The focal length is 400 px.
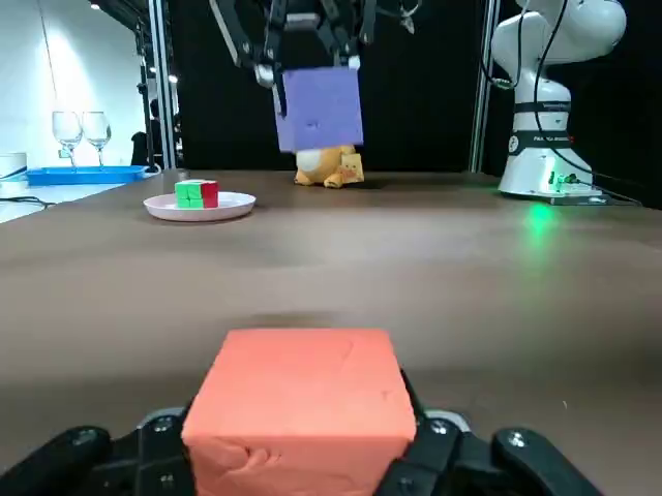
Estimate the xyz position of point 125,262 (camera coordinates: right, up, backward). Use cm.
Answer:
(-22.1, -1.0, -42.5)

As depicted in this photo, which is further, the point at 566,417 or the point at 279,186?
the point at 279,186

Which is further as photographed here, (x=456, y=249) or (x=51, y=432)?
(x=456, y=249)

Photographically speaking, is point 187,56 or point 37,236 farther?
point 187,56

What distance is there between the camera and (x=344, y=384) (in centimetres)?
11.4

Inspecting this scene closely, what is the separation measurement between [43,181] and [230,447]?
127.0 cm

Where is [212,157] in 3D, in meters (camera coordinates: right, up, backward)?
(-0.444, 0.355, -1.478)

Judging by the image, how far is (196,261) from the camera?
433 millimetres

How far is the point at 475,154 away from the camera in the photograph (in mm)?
1543

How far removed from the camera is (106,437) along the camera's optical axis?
103 millimetres

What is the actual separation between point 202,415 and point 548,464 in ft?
0.270

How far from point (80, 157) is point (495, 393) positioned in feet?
4.677

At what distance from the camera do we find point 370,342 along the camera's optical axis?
136 mm

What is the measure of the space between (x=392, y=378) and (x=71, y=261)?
0.430 meters

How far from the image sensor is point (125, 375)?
0.228m

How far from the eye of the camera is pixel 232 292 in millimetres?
350

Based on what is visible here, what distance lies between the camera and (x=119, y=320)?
0.966 feet
